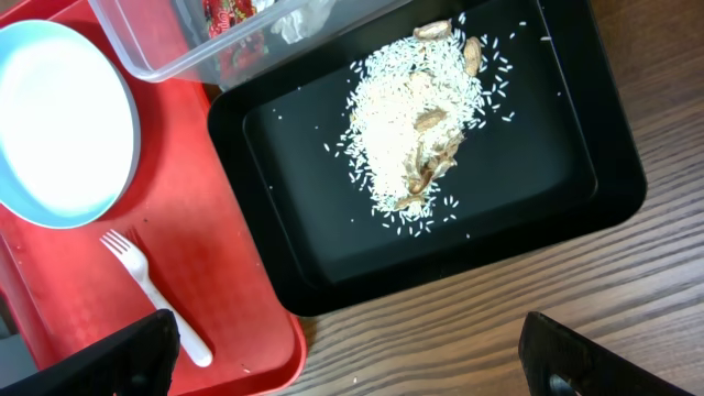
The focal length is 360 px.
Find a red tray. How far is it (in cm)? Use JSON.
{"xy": [74, 297], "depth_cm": 36.8}
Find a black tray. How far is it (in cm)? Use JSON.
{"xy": [546, 182], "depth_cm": 27.0}
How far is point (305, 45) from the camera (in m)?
0.27
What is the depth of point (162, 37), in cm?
25.4
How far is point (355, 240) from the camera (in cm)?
30.4
